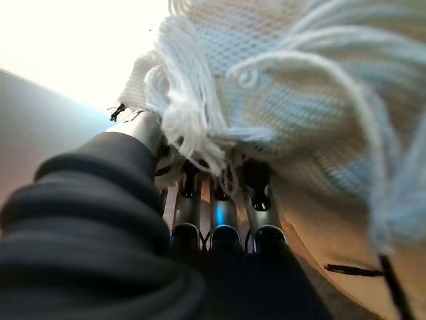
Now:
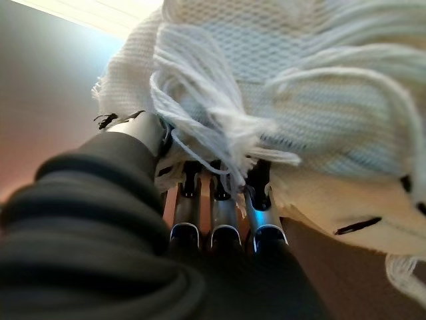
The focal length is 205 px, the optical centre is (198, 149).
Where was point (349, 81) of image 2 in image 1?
moved
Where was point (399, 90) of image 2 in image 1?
moved
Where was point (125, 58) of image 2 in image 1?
moved
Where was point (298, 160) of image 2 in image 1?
moved
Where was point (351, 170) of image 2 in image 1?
moved
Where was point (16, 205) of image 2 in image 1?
on the gripper
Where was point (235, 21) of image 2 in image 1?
moved
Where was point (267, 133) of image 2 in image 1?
moved
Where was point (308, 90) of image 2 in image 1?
moved
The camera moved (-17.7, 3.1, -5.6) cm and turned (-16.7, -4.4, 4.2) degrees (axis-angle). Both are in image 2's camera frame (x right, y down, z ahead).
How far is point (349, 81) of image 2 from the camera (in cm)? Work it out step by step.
In image 1: it moved, so can't triangulate
Estimated depth: about 6.9 cm
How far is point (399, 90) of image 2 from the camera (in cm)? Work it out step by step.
In image 1: it moved, so can't triangulate
Estimated depth: about 6.5 cm
